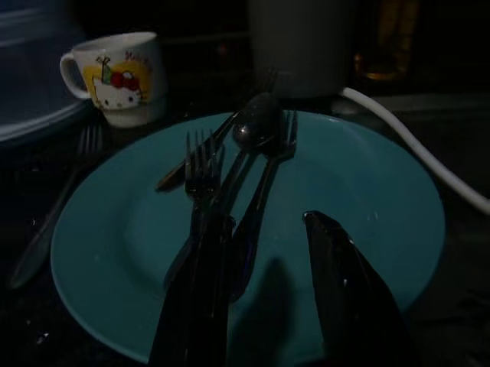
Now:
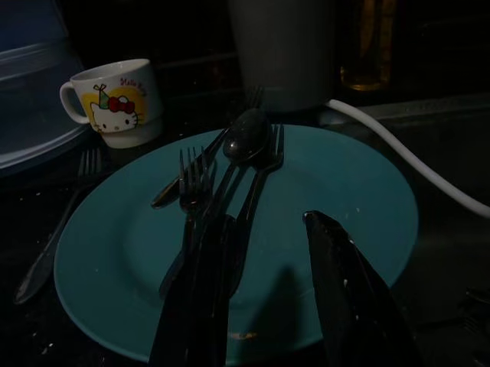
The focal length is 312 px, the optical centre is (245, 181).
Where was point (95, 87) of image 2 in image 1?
[98, 60]
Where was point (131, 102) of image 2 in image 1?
[136, 78]
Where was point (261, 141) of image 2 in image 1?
[273, 127]
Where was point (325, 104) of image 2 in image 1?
[339, 92]
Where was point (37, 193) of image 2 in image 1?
[34, 169]
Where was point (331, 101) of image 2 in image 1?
[346, 89]
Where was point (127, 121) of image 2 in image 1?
[131, 99]
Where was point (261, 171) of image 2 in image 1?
[273, 160]
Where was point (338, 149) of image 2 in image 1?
[355, 141]
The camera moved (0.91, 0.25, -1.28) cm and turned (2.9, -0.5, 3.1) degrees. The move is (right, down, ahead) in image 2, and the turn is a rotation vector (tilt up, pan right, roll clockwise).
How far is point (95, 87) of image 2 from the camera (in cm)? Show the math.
Same point in image 1: (98, 60)
Lens distortion: small
With the camera's turn undone = (98, 60) rotated by (-2.9, 0.5, -3.1) degrees = (98, 86)
Shift in x = 98 - 95 = 3 px, too small to triangulate
Depth ≈ 31.2 cm
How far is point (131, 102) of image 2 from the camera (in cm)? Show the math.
Same point in image 1: (136, 78)
Lens distortion: small
With the camera's turn undone = (136, 78) rotated by (-2.9, 0.5, -3.1) degrees = (136, 101)
Shift in x = 136 - 131 = 5 px, too small to triangulate
Depth ≈ 32.8 cm
